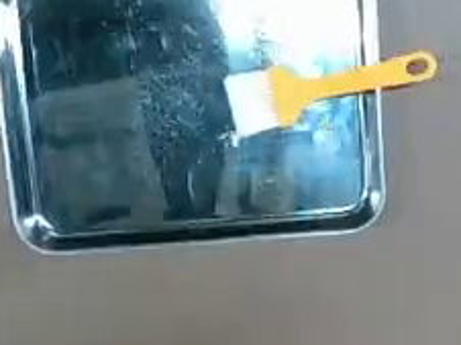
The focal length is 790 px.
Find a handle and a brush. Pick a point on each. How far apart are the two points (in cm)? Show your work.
Handle: pixel (419, 66), depth: about 55.1 cm
Brush: pixel (268, 96), depth: about 56.3 cm
Difference in the image plane: about 10.7 cm
Depth difference = 56.3 - 55.1 = 1.2 cm
Total distance = sqrt(difference in the image plane^2 + depth difference^2) = sqrt(10.7^2 + 1.2^2) = 10.8 cm
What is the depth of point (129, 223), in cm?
57.9
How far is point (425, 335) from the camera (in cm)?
59.9
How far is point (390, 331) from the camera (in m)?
0.598
